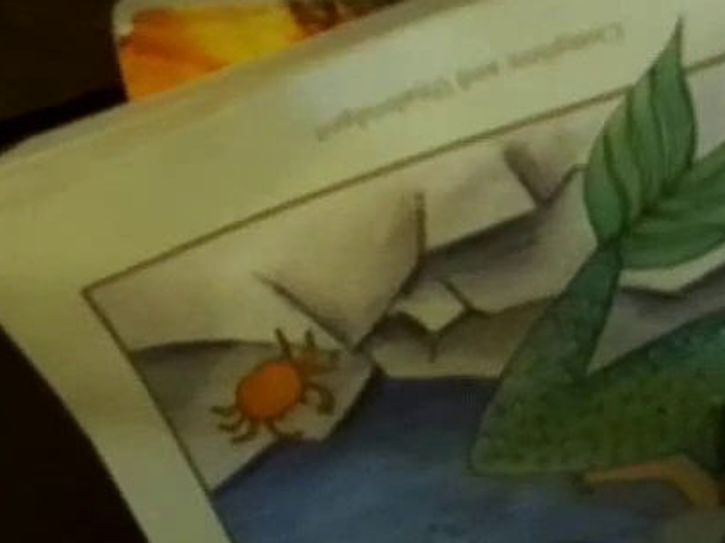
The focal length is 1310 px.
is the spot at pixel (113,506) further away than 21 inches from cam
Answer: no
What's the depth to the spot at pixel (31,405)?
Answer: 9.1 inches
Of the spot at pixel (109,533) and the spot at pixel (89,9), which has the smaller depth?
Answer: the spot at pixel (89,9)
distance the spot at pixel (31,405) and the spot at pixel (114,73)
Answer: 2.4 inches
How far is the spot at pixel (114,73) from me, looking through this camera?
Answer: 8.2 inches
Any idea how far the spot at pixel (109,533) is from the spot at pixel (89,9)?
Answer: 3.6 inches
